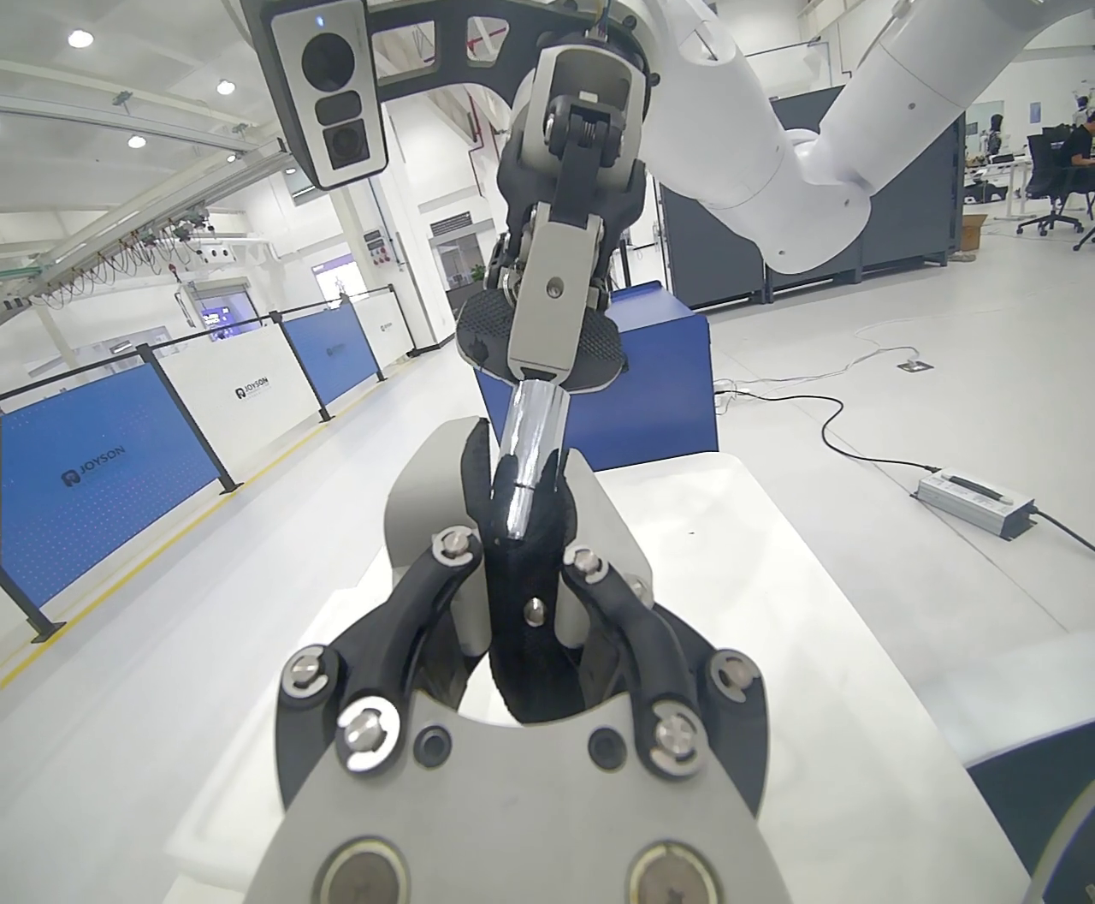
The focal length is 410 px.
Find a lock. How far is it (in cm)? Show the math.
Position in the image: (535, 418)
Edge pixels: (510, 538), (545, 380)
Size in pixels = √((545 - 510)² + (538 - 380)²) = 162 px
Physical size ≈ 5.0 cm
Distance from the camera = focal length × physical size / size in pixels = 410 × 5.0 / 162 = 12.7 cm
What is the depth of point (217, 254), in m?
5.639
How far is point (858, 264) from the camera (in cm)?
343.4
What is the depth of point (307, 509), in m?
2.430
